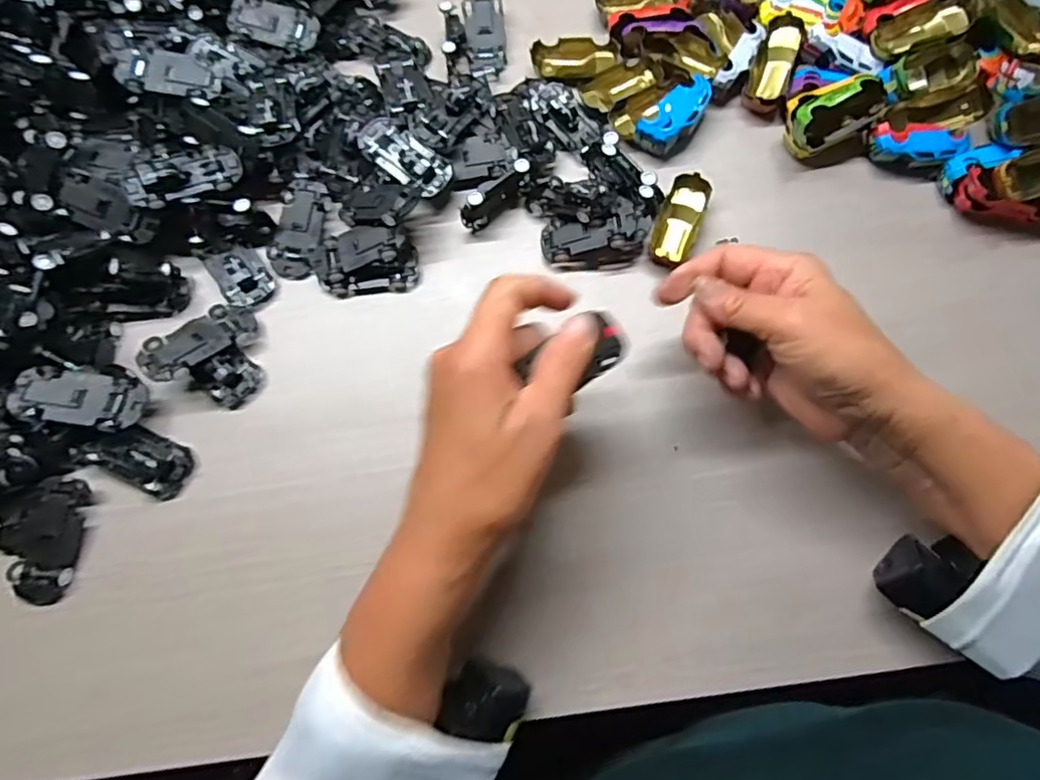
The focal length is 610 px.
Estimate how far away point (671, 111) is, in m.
0.417
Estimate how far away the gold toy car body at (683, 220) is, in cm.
41.5
